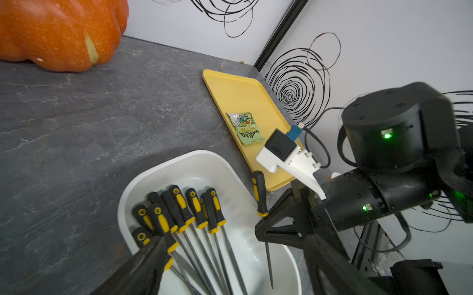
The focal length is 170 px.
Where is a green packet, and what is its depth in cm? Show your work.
Position in the image: (242, 120)
Endpoints: (238, 113), (254, 143)
Span in pixels = √((254 − 238)² + (143 − 113)²) = 34 px
Actual span ≈ 8.9 cm
Depth = focal length × actual span ÷ span in pixels = 170 × 8.9 ÷ 34 = 44.5 cm
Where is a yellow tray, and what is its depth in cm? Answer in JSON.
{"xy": [239, 93], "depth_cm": 53.8}
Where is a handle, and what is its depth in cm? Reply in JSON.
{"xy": [191, 195], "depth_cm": 26.5}
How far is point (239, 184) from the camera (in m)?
0.273
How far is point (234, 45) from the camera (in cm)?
65.2
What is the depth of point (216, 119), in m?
0.424
